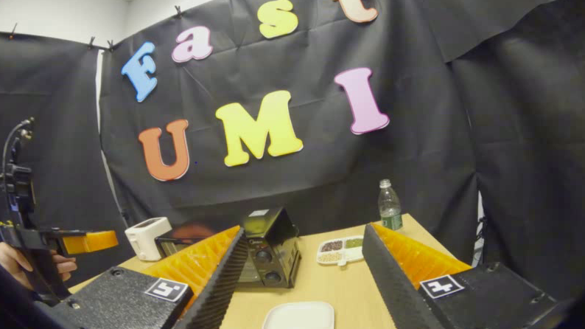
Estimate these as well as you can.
From this vantage point, how far off is pixel x=206, y=97? Answer: ~40.6 inches
Please compute the straight-line distance between pixel x=367, y=27 and pixel x=206, y=97. Answer: ~33.5 inches
Is pixel x=434, y=79 more in the foreground than pixel x=127, y=71? Answer yes or no. Answer: yes
Is pixel x=198, y=210 less than 18 inches out from the lens? Answer yes or no. Answer: no
